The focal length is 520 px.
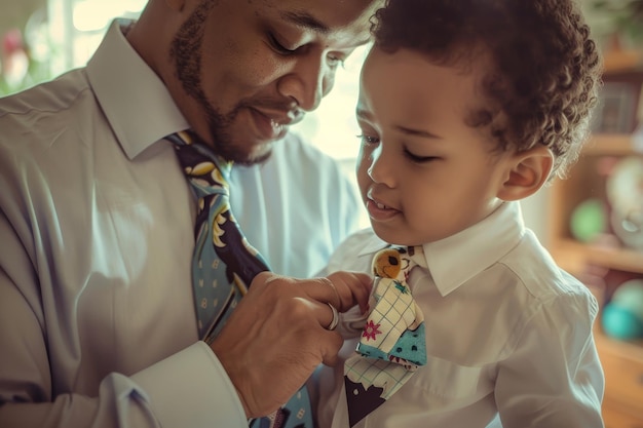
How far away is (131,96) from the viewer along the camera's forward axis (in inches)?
41.6

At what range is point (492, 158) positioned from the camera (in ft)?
2.67

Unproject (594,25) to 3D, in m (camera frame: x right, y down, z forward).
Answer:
(1.35, -0.94, 2.58)

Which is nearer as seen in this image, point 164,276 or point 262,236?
point 164,276

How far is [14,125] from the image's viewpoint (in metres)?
0.93

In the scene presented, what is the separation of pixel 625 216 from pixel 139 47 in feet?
7.52

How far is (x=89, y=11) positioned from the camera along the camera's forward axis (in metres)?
2.53

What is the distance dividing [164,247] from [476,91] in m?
0.63

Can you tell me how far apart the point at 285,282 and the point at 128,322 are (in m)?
0.29

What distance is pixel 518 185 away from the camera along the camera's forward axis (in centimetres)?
86

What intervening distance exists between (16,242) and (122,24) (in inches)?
25.2

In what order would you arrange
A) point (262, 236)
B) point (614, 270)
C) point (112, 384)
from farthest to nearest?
point (614, 270) → point (262, 236) → point (112, 384)

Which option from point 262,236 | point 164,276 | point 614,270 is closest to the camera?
point 164,276

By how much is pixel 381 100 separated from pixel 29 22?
1.96 metres

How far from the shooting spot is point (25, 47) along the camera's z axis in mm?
2113

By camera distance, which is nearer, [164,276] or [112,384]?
[112,384]

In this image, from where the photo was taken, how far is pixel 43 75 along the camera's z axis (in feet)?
7.14

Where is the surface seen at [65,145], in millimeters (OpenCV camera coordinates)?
(-469, -126, 955)

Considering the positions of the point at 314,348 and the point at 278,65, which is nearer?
the point at 314,348

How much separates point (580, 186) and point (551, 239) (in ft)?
1.07

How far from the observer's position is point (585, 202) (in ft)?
8.89

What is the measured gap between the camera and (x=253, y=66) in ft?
3.46

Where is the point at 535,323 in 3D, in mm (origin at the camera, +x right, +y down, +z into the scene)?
(331, 170, 806)
